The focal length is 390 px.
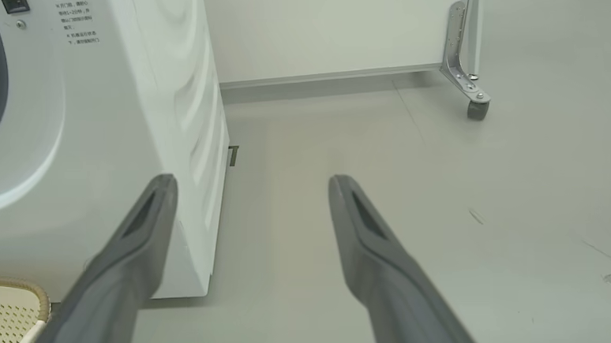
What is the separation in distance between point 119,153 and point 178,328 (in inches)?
9.99

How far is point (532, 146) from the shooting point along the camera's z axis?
779 millimetres

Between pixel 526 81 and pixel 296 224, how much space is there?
2.303 ft

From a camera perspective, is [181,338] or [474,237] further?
[474,237]

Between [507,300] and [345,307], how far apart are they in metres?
0.19

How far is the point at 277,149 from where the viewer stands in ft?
2.68

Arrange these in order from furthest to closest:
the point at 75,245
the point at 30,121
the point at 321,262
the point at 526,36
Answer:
the point at 526,36 → the point at 321,262 → the point at 75,245 → the point at 30,121

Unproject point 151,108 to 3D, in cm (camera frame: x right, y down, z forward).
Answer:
(-13.8, -5.7, 33.4)

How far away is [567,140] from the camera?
785 mm

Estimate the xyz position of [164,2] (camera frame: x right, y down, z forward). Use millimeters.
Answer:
(-154, -185, 409)

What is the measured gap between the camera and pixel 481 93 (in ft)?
2.83

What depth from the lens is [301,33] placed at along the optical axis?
2.830 ft

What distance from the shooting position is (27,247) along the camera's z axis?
1.303 ft

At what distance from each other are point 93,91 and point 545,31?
1335 millimetres

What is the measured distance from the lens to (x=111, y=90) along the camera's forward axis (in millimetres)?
305

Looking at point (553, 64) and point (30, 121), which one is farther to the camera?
point (553, 64)

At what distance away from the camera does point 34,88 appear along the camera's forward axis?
1.011ft

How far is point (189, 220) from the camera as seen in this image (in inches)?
17.15

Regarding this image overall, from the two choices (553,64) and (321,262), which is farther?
(553,64)

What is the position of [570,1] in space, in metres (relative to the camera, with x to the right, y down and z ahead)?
(0.889, -0.578, 1.491)

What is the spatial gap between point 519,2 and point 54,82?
5.369ft

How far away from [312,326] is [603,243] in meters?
0.41

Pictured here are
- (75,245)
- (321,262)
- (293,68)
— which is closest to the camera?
(75,245)
